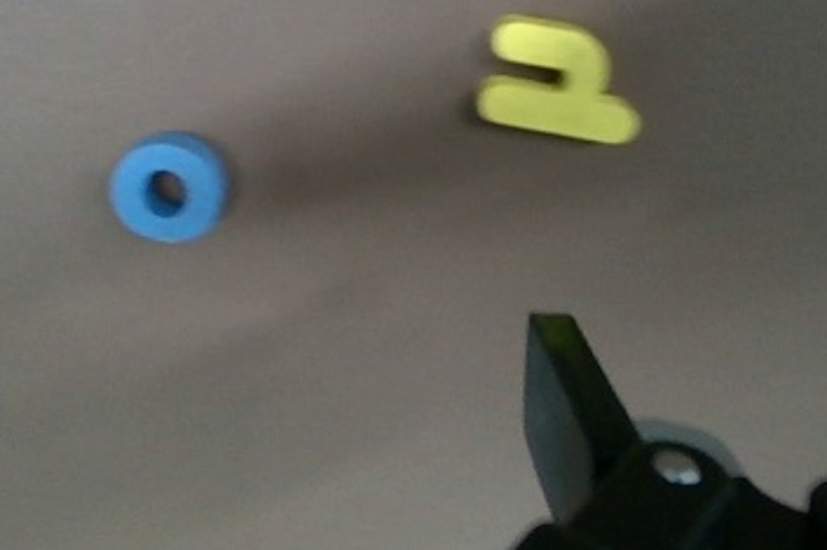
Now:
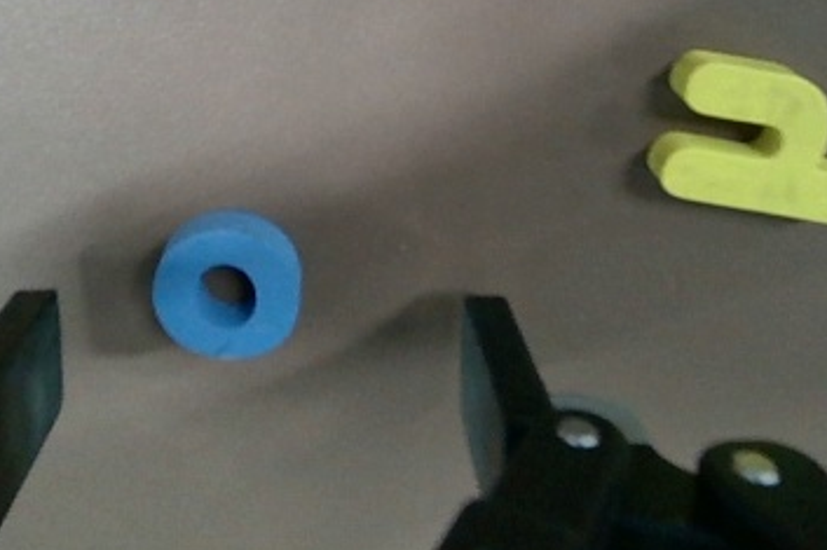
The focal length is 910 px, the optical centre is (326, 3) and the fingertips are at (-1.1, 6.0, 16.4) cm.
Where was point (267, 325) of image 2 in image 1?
[196, 216]
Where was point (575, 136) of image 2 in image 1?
[424, 78]
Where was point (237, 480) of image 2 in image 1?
[175, 336]
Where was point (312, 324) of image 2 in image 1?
[232, 212]
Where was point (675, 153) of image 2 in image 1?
[492, 89]
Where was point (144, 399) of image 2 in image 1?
[106, 271]
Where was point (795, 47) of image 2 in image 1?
[584, 11]
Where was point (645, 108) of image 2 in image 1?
[474, 57]
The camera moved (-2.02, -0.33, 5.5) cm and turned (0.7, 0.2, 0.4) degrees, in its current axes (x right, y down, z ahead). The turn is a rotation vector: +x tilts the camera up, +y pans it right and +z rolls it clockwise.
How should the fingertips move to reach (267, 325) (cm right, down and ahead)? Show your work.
In image 1: (196, 216)
Lens distortion: small
Corrected for the turn = (196, 216) rotated by (-0.7, -0.2, -0.4) degrees = (194, 229)
Parallax in y = 229 - 325 = -96 px
Pixels from centre = 229 - 3 = 226 px
Depth = (focal length · move down - pixels from centre · move ahead) / parallax = (910 · (-0.33) - 226 · 5.5) / (-96) = (-300.3 - 1243) / (-96) = -1543.3 / (-96) = 16.1 cm
Right of the camera = (x - centre x) · depth / focal length = (267 - 326) · 16.1 / 910 = -1.0 cm
Down from the camera = (y - centre y) · depth / focal length = (325 - 3) · 16.1 / 910 = 5.7 cm
Offset = (right, down, depth) - fingertips = (-1.0, 5.7, 16.1) - (-1.1, 6.0, 16.4) = (0.1, -0.3, -0.3) cm
Would the fingertips close on that exact spot? yes
